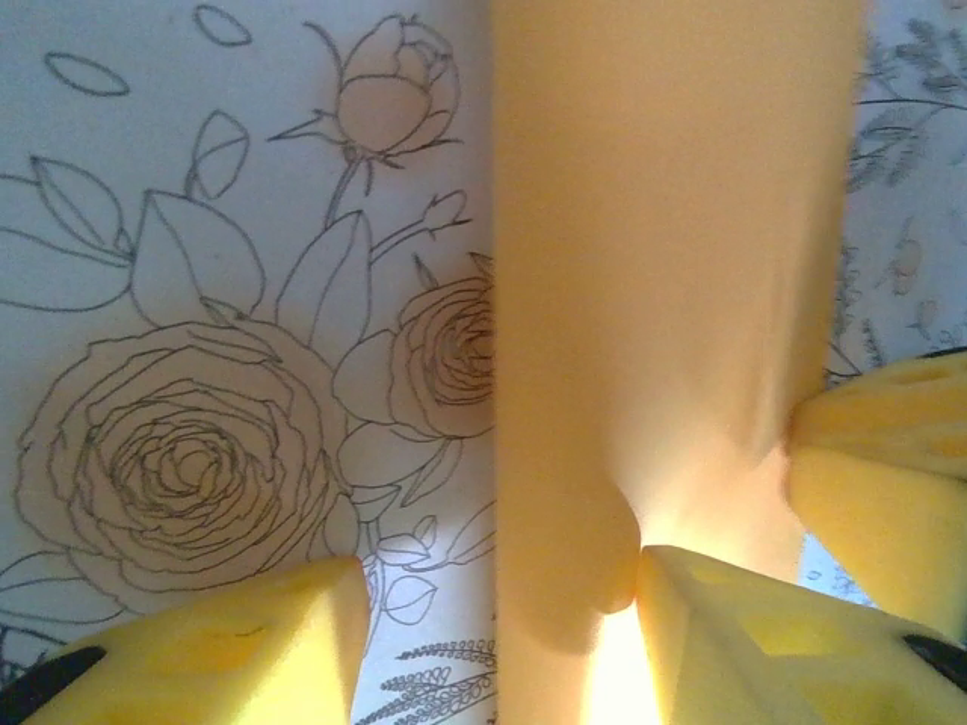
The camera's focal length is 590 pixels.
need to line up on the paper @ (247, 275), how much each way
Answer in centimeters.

Left 3.3cm, then up 4.9cm

